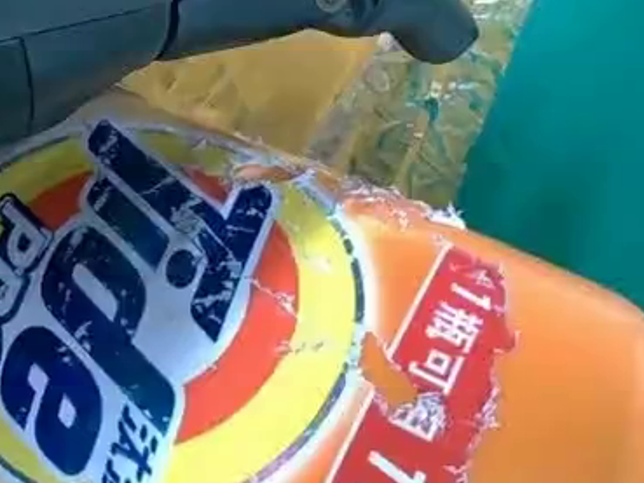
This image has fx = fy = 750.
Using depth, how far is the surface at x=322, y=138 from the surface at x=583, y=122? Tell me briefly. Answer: ~0.064 metres
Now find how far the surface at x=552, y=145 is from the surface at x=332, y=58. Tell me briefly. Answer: ~0.060 metres
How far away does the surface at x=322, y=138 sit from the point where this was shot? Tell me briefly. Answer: 0.188 metres from the camera.
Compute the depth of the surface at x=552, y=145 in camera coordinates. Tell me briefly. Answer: About 0.187 metres.
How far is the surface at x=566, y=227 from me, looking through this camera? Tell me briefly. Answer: That's 0.174 metres.
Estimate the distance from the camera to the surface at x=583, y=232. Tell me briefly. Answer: The depth is 0.173 metres.
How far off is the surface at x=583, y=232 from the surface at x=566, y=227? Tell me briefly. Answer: 0.004 metres or so.
